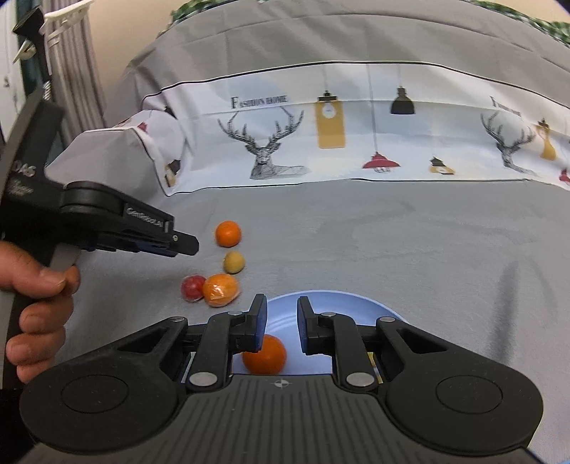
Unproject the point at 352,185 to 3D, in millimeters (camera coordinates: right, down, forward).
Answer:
(126, -97, 467)

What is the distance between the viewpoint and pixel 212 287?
0.28 metres

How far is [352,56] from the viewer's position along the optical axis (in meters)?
0.47

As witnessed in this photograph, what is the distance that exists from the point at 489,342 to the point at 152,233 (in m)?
0.32

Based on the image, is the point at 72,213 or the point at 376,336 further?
the point at 72,213

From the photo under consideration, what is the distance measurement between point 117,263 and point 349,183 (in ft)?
1.40

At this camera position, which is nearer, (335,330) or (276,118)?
(335,330)

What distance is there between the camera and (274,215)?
426 millimetres

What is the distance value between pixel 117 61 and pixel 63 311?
1.02 metres

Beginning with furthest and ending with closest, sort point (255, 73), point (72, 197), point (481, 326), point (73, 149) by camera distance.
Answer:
point (255, 73)
point (73, 149)
point (481, 326)
point (72, 197)

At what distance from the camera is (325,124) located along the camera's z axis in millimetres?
551

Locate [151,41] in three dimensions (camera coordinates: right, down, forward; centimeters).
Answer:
(-44.0, -66.4, 63.0)

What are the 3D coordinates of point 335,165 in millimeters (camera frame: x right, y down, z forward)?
(111, -156, 540)

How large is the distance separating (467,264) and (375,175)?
0.889ft

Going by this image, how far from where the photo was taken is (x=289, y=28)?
0.46 meters

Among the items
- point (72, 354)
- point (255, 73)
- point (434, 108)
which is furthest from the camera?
point (255, 73)

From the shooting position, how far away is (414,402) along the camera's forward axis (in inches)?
1.76

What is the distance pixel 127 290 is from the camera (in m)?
0.32

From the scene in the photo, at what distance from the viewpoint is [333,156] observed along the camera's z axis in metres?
0.56

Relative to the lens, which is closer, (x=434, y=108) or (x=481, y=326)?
(x=481, y=326)

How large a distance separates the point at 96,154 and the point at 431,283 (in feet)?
1.77

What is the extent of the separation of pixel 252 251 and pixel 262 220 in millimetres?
72

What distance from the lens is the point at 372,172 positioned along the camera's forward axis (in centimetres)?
50.4
